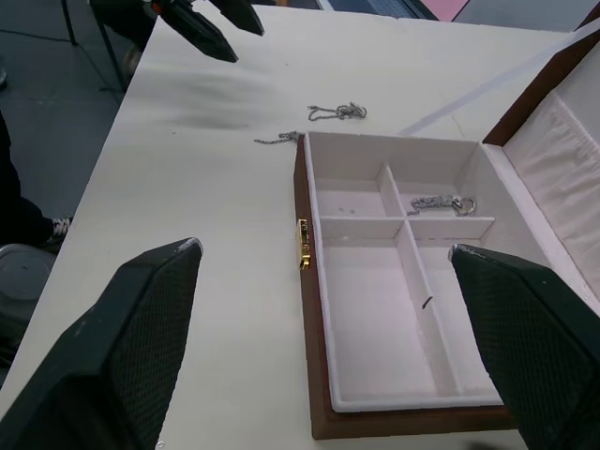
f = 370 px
- Depth to the surface at <521, 183>, please. Use a full sentence.
- The image puts the surface at <521, 183> at a depth of 307 mm.
- depth of the surface at <346, 346>
Use a full sentence.
- The surface at <346, 346> is at a depth of 245 mm.
- Depth reading at the surface at <103, 157>? Use a full sentence.
- The range from the camera to the surface at <103, 157> is 344 mm.
- From where this photo was taken, how far away is the surface at <277, 382>? Use a full sentence.
- The z-distance from the camera to the surface at <277, 382> is 227 mm.
- What's the distance to the surface at <217, 198> from the camera position? Use a full sentence.
- The distance between the lens and the surface at <217, 198> is 320 mm.
- How far into the scene is the surface at <568, 115>, counting from the camera? Use a full sentence.
- The scene depth at the surface at <568, 115> is 274 mm.
- The surface at <419, 241> is how far from the camera? Use a full sentence.
- From the viewpoint of this photo, the surface at <419, 241> is 308 mm away.
